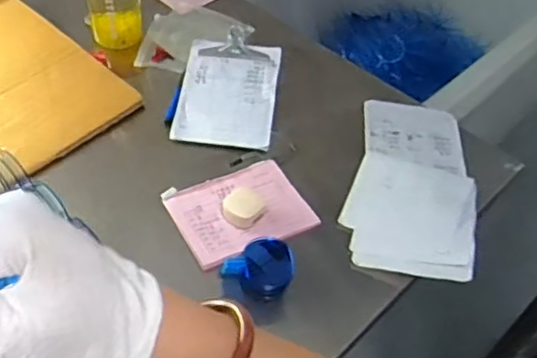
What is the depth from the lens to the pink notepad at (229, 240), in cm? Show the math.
Edge pixels: (180, 234), (295, 188)
True size across the view ≈ 16.4 cm
Size in the image = √((295 - 180)² + (234 - 188)²) = 124 px
Focal length ≈ 620 px
Depth = focal length × true size / size in the image = 620 × 16.4 / 124 = 82.0 cm
